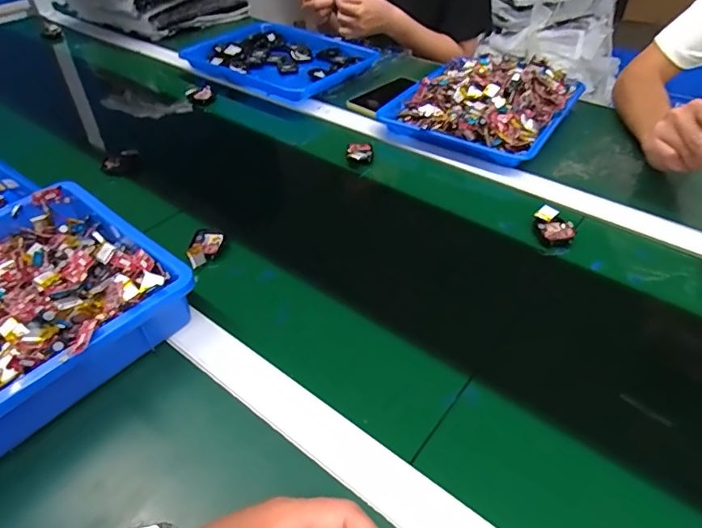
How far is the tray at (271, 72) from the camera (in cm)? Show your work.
Edges: (180, 52), (380, 57)
Actual span ~ 39.1 cm
Apparent span = sqrt((380 - 180)**2 + (57 - 52)**2) = 200 px
Focal length ~ 470 px
Distance = focal length * actual span / apparent span = 470 * 39.1 / 200 = 91.9 cm
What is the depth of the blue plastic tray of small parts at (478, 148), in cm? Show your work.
Edges: (375, 116), (564, 118)
Actual span ~ 30.1 cm
Apparent span = sqrt((564 - 375)**2 + (118 - 116)**2) = 189 px
Distance = focal length * actual span / apparent span = 470 * 30.1 / 189 = 74.9 cm
